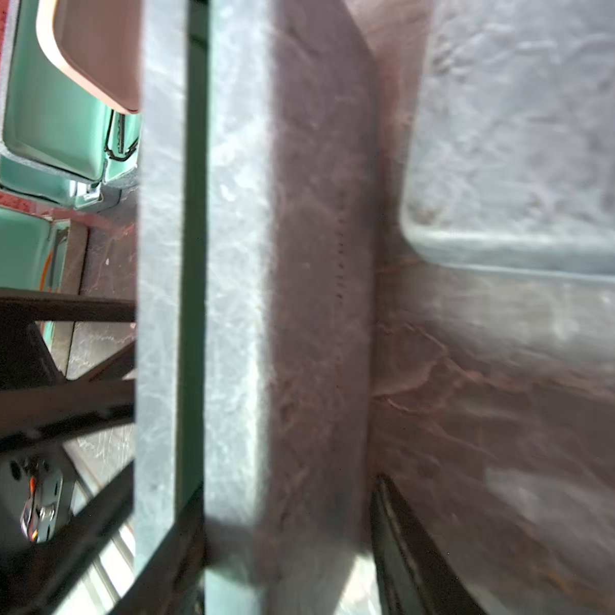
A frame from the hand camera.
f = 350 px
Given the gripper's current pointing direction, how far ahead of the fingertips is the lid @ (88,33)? 17.8 centimeters
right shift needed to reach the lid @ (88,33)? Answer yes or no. no
